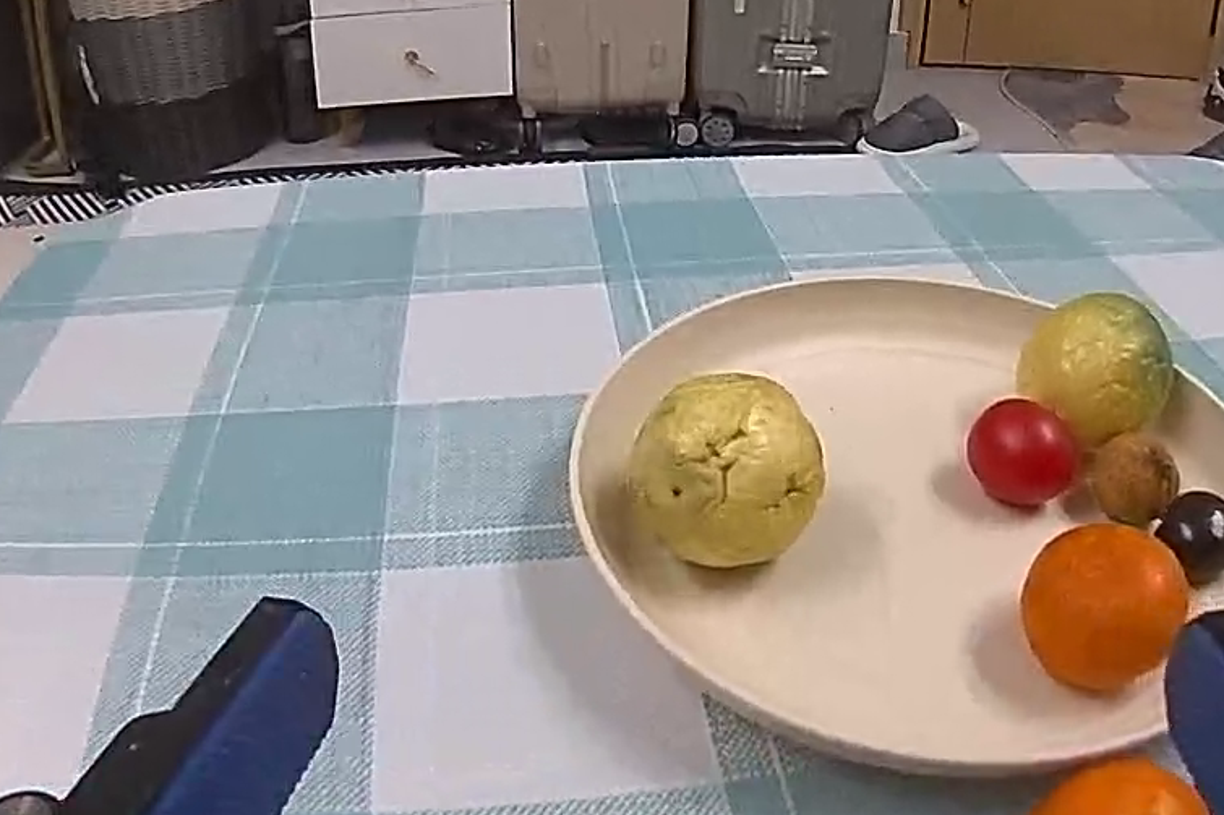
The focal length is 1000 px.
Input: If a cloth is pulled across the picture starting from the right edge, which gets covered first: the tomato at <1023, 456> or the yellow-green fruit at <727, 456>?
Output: The tomato.
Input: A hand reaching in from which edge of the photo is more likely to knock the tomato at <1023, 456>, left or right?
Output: Right.
